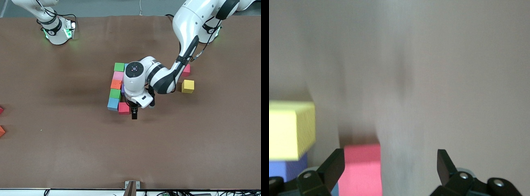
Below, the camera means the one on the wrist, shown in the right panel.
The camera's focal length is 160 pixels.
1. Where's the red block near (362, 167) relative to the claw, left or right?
left
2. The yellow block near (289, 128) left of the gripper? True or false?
true
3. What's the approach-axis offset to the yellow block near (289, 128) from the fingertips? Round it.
about 3 centimeters
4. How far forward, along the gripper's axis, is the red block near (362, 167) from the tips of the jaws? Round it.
about 3 centimeters
